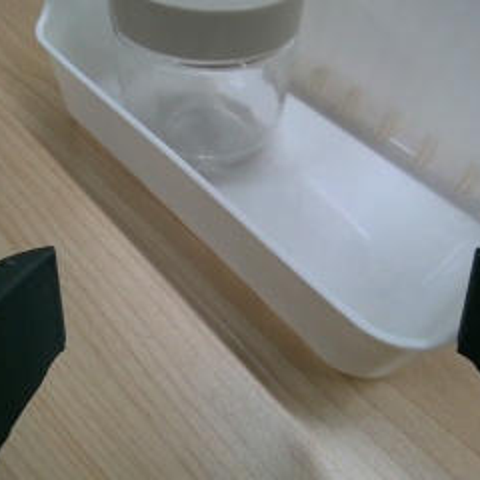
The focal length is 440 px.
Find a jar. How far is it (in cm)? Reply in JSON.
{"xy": [205, 77], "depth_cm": 16.4}
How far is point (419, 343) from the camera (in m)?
0.119
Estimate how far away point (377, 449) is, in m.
0.151
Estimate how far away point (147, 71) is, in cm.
17.0
